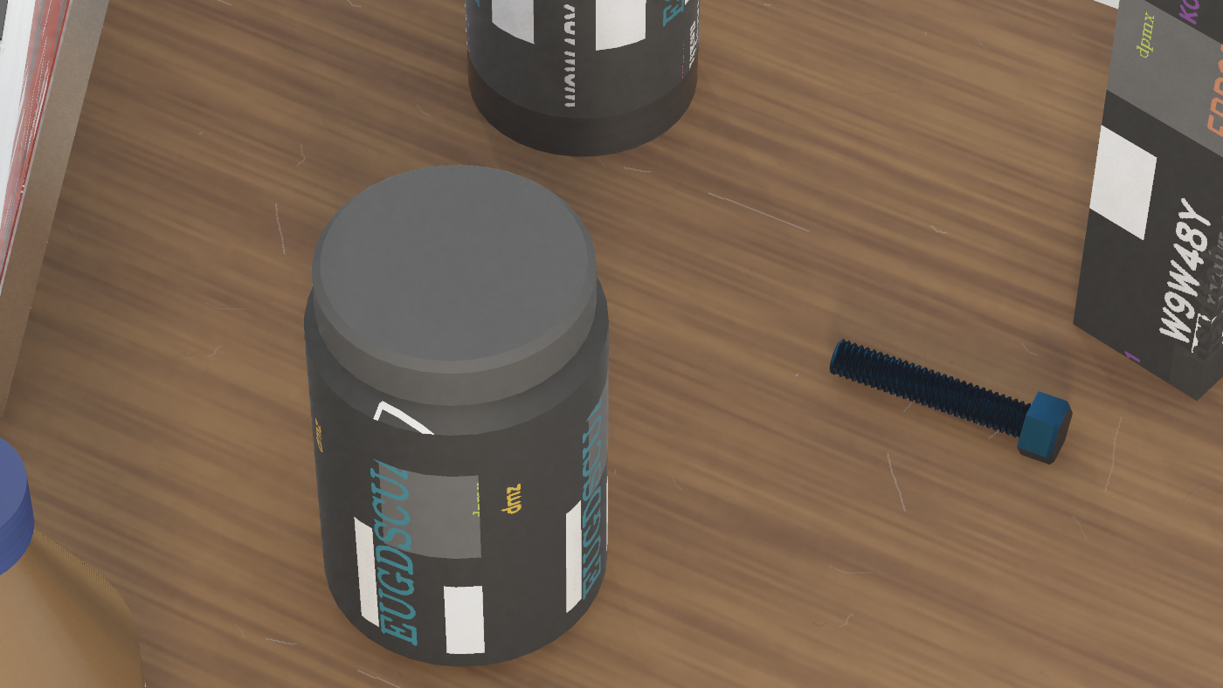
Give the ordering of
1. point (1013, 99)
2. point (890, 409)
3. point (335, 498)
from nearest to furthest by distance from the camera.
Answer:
point (335, 498)
point (890, 409)
point (1013, 99)

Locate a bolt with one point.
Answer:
(961, 399)

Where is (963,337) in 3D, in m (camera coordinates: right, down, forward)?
(0.093, -0.002, 0.993)

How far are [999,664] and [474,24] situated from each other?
23.7 cm

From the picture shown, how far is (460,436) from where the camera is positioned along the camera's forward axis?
848 millimetres

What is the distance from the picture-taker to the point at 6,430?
970mm

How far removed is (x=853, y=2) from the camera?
1.08 meters

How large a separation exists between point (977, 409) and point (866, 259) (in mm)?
67

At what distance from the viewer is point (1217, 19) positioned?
887mm

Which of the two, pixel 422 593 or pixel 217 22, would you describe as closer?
pixel 422 593

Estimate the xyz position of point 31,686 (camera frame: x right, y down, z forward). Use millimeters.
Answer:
(-114, 67, 734)

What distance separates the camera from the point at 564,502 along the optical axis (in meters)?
0.88

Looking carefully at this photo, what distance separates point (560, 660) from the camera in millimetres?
921

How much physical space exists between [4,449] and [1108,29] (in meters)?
0.45

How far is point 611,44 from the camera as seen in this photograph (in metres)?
1.01

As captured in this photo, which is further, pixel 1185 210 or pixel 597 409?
pixel 1185 210

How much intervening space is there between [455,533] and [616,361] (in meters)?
0.12

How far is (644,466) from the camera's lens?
0.96 metres
